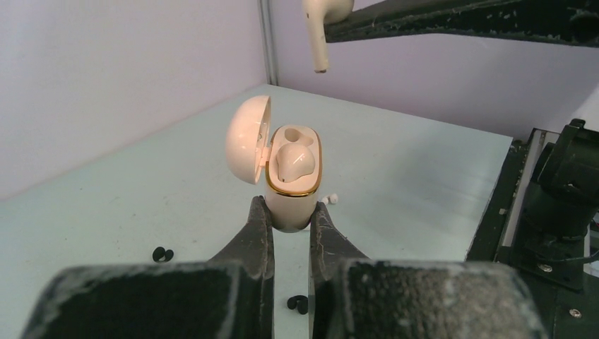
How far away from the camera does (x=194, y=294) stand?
0.107ft

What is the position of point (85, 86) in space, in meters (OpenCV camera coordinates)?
(-0.432, -0.168, 0.601)

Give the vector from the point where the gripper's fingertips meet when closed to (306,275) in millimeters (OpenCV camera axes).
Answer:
(9, 115, 231)

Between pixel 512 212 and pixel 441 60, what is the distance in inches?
15.35

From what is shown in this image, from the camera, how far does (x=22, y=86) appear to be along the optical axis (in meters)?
0.526

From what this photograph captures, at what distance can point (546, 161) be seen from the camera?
1.149 ft

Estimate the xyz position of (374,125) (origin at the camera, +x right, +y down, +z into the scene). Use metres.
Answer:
(0.169, -0.104, 0.704)

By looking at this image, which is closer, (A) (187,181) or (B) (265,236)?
(B) (265,236)

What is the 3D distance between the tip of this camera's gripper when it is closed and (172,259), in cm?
33.5

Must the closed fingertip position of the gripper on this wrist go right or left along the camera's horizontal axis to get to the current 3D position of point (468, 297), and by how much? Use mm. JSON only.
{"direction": "right", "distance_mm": 20}

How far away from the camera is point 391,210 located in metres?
0.469

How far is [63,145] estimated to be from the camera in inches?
23.81

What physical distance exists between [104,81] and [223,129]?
0.261 meters

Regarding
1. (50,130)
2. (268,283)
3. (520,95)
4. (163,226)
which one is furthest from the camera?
(520,95)

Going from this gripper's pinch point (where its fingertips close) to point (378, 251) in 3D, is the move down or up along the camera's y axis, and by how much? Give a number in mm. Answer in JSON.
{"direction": "down", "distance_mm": 90}

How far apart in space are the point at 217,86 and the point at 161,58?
18.2 centimetres

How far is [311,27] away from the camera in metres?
0.104

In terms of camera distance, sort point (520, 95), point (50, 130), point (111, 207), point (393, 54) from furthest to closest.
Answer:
1. point (393, 54)
2. point (520, 95)
3. point (50, 130)
4. point (111, 207)

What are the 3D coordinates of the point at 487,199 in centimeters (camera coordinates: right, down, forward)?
(29.3, 4.6, 47.6)

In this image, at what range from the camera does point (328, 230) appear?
10.3cm

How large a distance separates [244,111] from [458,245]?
38.8cm

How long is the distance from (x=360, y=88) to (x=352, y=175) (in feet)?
1.238

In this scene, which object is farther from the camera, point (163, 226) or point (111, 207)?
point (111, 207)

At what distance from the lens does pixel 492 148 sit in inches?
23.47

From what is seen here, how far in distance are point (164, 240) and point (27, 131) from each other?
1.197 ft

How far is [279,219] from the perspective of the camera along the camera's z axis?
4.72 inches
